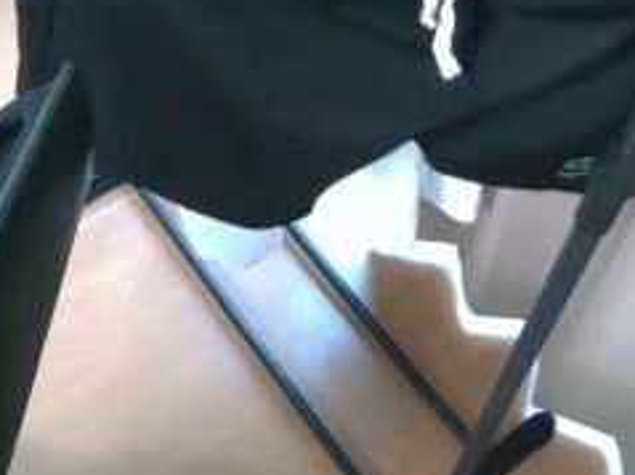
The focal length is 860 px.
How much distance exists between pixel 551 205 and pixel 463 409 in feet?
1.337

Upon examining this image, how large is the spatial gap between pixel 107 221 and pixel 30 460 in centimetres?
38.9

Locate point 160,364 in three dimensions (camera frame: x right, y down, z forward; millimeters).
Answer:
(-235, 189, 1326)

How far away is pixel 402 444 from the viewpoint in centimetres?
127.6

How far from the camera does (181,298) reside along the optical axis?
137.9 centimetres

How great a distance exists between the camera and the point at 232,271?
55.32 inches

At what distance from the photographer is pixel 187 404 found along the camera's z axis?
1.300 metres

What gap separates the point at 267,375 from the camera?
131.9 centimetres

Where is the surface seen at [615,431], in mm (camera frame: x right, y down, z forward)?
(415, 267, 1211)

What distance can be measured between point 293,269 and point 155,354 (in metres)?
0.255

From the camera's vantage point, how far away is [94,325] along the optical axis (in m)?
1.354

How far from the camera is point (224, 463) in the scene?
1256 mm

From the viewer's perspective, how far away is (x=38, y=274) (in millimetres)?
131

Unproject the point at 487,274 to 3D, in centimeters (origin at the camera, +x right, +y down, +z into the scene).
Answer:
(25.1, 5.3, 126.7)

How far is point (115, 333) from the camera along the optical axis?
1.350 meters
